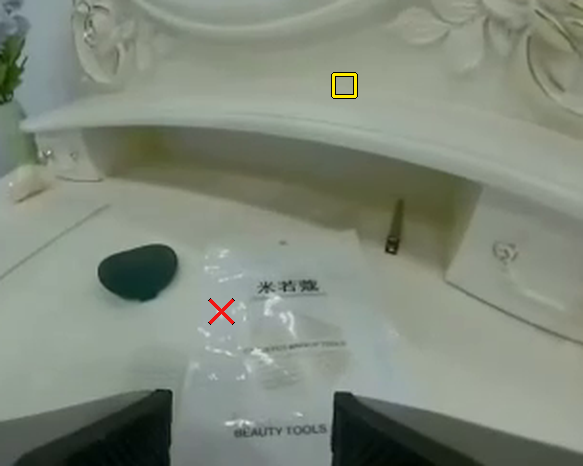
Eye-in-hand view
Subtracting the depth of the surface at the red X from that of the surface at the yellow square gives 3.2 inches.
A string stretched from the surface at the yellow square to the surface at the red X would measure 8.5 inches.
